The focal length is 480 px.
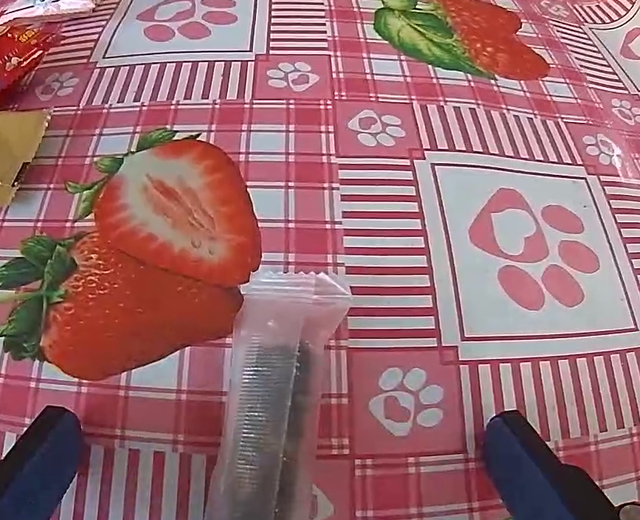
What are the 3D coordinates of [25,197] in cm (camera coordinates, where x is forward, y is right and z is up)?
(13.7, -9.8, 2.2)

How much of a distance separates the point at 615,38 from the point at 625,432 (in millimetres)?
223

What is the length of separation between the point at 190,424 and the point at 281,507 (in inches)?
1.18

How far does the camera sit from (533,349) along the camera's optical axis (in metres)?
0.124

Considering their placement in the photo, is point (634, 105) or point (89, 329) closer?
point (89, 329)

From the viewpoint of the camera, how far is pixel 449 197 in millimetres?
149

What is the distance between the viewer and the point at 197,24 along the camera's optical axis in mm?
189

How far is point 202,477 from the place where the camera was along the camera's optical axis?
10.1 centimetres

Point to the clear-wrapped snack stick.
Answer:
(269, 483)

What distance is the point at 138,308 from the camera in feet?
0.401

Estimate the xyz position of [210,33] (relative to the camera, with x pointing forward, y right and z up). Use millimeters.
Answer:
(187, -46, 98)

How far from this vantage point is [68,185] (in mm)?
142

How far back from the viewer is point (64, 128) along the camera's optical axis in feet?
0.506

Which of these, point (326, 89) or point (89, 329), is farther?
point (326, 89)

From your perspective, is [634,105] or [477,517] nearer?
[477,517]

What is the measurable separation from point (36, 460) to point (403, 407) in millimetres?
86

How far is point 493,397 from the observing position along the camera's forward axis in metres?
0.116

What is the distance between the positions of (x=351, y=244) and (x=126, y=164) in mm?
78
